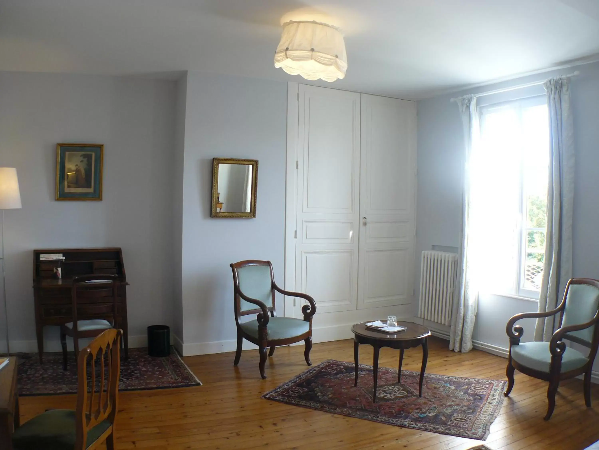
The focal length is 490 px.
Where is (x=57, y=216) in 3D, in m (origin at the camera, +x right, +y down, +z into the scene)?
(-2.41, -0.08, 4.89)

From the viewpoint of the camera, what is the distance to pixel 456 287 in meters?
5.20

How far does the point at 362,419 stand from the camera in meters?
3.43

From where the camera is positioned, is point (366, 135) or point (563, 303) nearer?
point (563, 303)

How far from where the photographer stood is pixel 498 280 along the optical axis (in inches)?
200

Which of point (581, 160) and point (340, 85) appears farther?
point (340, 85)

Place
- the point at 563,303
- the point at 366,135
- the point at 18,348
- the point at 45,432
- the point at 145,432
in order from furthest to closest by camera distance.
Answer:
the point at 366,135
the point at 18,348
the point at 563,303
the point at 145,432
the point at 45,432

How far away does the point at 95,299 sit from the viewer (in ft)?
14.3

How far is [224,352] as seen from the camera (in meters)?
4.95

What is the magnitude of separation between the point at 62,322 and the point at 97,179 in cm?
146

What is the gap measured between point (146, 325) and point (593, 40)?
4.79 m

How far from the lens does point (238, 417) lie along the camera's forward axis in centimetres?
343

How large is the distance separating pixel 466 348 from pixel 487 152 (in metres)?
2.06

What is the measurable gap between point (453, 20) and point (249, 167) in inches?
94.0

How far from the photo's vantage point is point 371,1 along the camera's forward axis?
3072 millimetres

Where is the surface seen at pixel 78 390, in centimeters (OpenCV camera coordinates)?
(-88, 66, 195)

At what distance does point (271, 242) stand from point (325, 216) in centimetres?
70

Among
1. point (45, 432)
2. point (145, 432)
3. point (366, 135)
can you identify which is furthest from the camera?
point (366, 135)

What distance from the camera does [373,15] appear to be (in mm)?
3285

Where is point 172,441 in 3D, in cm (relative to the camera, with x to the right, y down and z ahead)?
(-80, 135, 307)

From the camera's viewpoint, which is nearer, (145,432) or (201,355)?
(145,432)

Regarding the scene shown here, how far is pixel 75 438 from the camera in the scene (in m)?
2.06

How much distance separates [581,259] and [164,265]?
402 centimetres
